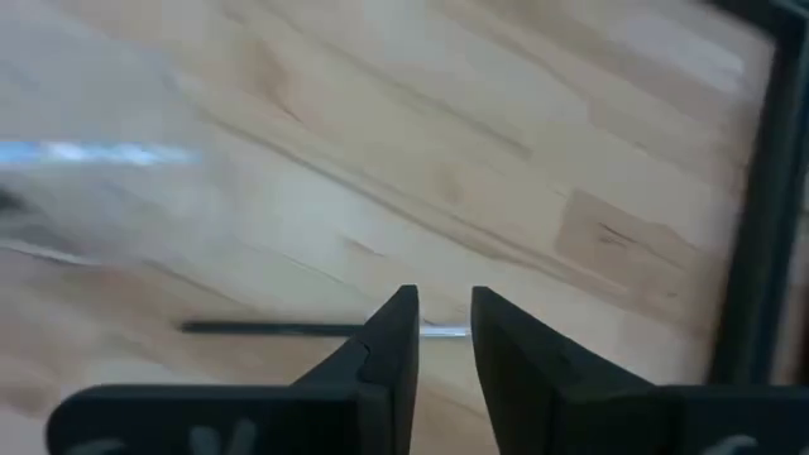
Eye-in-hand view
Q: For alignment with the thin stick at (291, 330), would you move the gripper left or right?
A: Left
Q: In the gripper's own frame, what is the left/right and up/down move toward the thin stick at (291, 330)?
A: Left: 6.6 centimeters, down: 5.9 centimeters
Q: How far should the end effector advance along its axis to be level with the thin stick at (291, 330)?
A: 7.2 centimeters
